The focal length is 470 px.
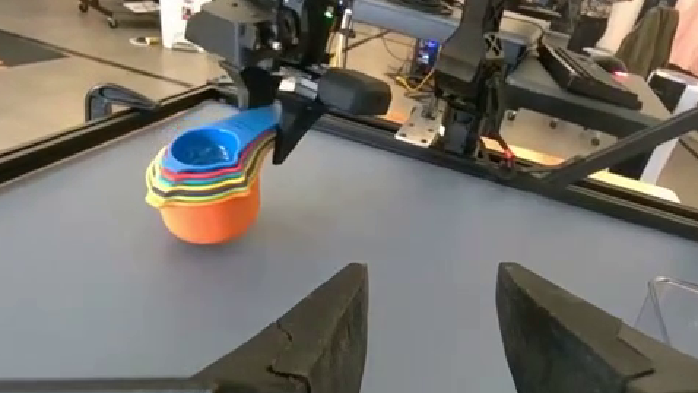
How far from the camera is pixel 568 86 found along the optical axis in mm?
939

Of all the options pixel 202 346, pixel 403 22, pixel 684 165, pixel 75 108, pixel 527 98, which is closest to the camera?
pixel 202 346

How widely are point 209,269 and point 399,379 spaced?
0.172m

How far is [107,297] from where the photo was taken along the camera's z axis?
13.47 inches

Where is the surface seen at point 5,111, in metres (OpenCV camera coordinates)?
(-1.746, -0.432, 2.565)

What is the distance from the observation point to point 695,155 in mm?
3587

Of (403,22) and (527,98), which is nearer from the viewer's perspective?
(527,98)

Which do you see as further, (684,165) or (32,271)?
(684,165)

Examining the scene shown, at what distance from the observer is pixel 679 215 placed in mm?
597

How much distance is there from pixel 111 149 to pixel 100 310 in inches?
10.23

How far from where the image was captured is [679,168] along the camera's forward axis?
11.023 ft

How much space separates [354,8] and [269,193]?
28.61 inches

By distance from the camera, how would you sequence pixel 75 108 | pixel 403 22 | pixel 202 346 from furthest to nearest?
pixel 75 108, pixel 403 22, pixel 202 346

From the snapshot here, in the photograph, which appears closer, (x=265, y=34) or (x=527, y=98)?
(x=265, y=34)

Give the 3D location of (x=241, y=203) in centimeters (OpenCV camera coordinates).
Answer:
(-8.7, 0.6, 40.0)

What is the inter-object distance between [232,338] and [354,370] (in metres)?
0.258

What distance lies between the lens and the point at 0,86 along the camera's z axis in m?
2.827

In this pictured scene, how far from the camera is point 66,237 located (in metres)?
0.395

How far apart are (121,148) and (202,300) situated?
26.9cm

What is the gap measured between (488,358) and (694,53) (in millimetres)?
4631

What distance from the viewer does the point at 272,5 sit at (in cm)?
35.2

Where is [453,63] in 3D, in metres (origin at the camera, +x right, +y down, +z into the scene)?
(0.130, -0.165, 0.580)

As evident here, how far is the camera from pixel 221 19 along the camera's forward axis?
334 millimetres
